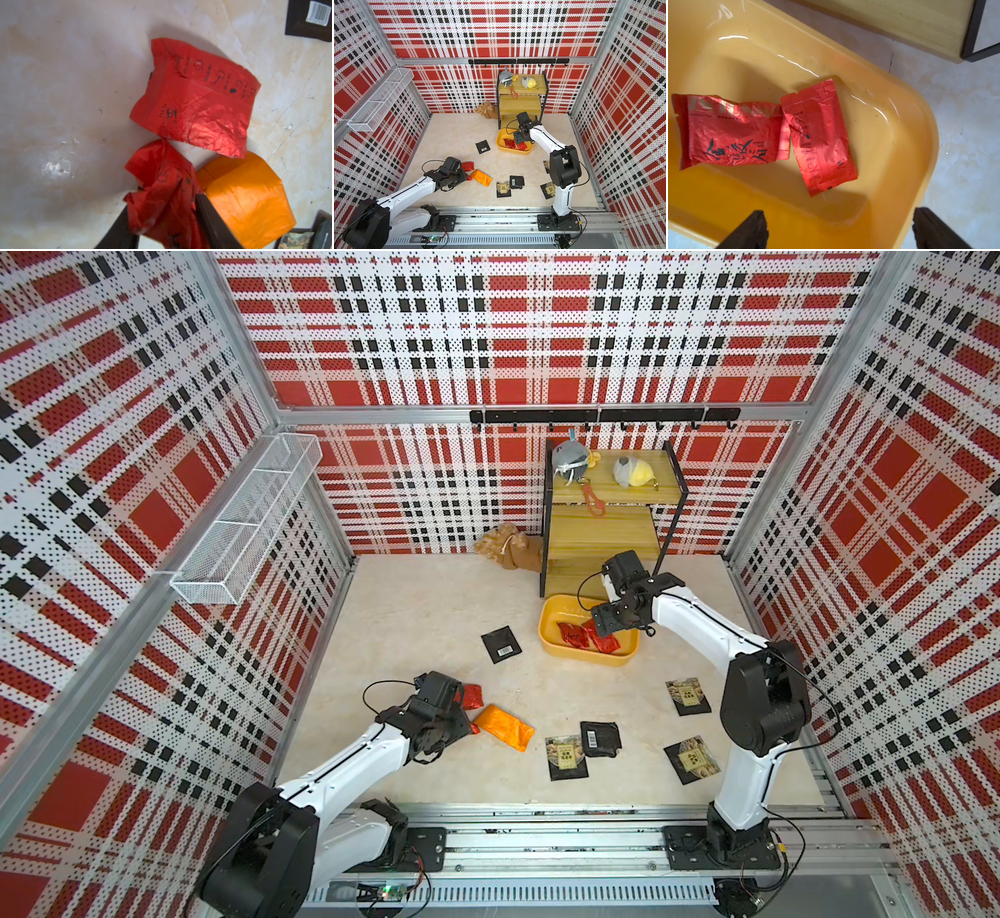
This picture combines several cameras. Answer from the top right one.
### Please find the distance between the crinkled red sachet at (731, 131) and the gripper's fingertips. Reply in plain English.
From the end effector fingertips to the crinkled red sachet at (731, 131) it is 11.4 cm.

